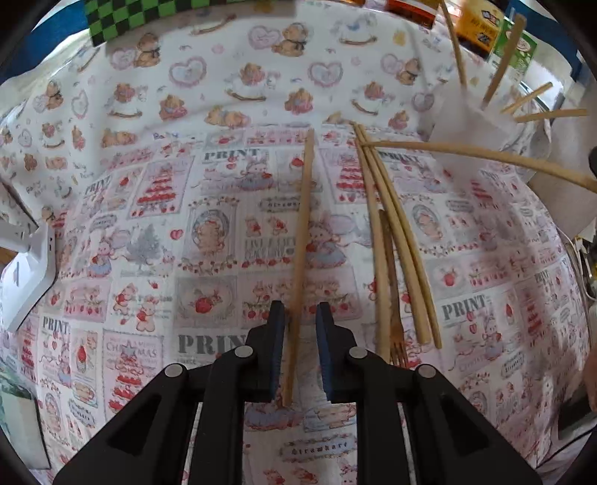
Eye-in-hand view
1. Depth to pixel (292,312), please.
It's roughly 13 centimeters from the lens.
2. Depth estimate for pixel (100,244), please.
I'd estimate 14 centimeters.
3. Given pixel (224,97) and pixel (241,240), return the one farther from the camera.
Pixel (224,97) lies farther out.
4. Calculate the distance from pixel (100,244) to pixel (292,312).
My estimate is 17 centimeters.
